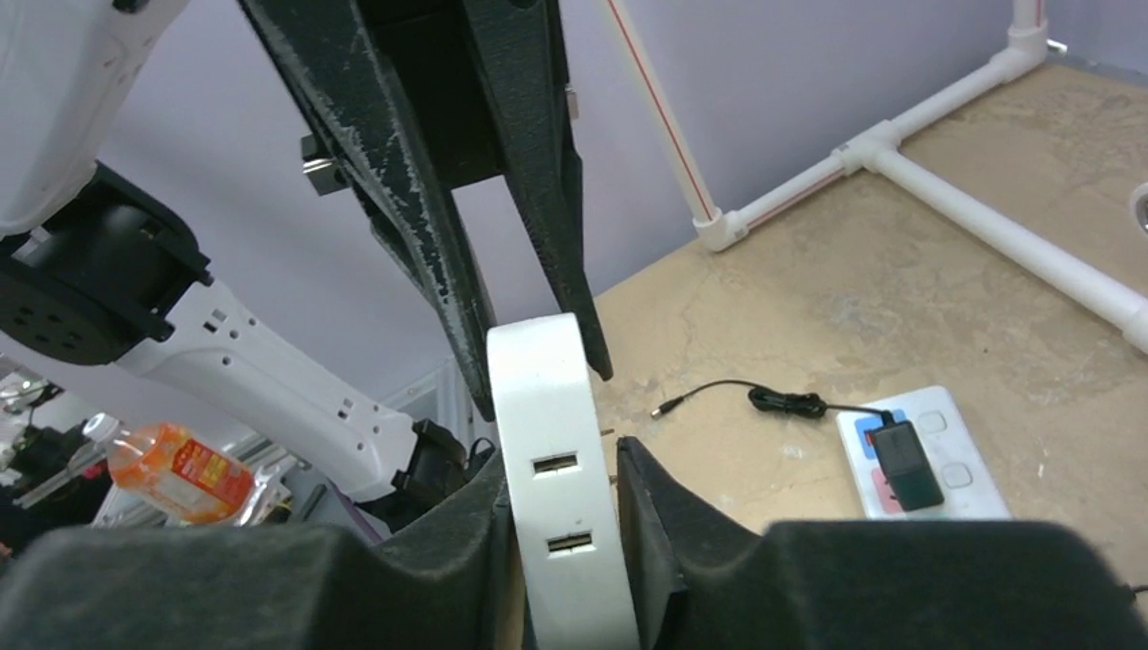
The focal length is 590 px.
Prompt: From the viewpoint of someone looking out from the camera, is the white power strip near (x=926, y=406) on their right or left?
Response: right

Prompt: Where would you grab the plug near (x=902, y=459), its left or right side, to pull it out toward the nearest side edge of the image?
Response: right

